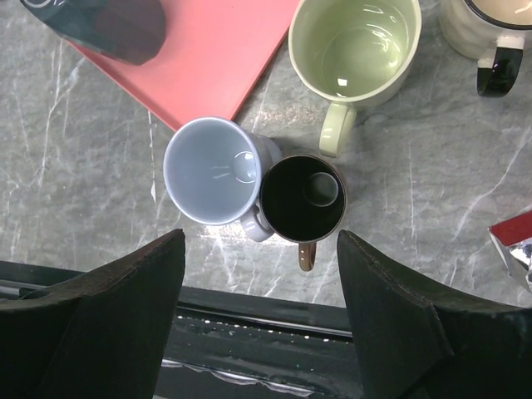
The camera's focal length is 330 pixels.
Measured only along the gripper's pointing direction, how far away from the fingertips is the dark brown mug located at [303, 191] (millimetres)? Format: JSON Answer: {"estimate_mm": 130}
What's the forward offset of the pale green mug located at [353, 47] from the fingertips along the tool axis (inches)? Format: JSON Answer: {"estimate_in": 8.3}
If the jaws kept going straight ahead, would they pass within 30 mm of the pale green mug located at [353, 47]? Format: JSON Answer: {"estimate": false}
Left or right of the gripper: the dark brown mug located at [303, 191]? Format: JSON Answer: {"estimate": "right"}
